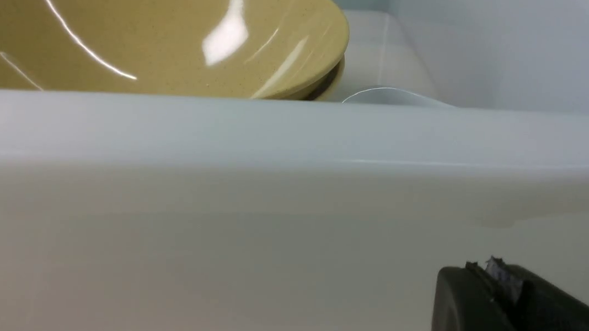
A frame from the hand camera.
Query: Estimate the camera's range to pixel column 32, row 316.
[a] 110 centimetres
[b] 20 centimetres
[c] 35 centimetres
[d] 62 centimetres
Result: b
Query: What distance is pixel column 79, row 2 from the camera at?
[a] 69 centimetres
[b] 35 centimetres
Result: b
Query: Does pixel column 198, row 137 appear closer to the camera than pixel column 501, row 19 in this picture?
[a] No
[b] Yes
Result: b
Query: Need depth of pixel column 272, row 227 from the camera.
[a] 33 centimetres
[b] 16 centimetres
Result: b
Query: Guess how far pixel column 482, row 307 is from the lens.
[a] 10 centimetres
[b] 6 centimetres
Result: a
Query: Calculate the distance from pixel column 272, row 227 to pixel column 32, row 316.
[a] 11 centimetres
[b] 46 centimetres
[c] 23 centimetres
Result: a
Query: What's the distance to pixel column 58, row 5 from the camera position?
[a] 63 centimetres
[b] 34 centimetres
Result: b
